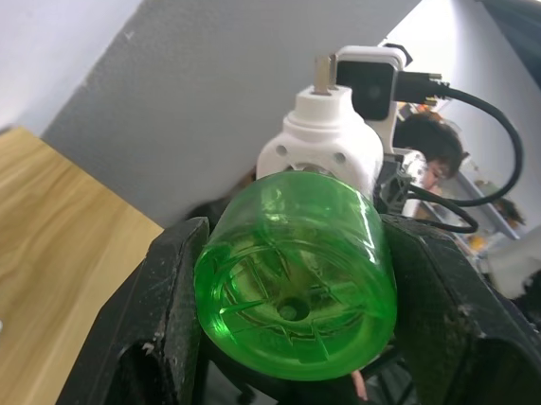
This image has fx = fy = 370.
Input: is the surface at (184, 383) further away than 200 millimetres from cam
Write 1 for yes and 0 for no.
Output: 0
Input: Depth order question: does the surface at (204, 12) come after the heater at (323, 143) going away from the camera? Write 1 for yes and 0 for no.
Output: 1
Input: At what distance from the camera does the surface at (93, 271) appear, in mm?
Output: 424
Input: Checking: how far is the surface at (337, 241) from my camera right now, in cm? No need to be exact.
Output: 7
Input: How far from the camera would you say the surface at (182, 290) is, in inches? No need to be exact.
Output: 3
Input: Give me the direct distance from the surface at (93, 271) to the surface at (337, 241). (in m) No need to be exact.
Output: 0.42
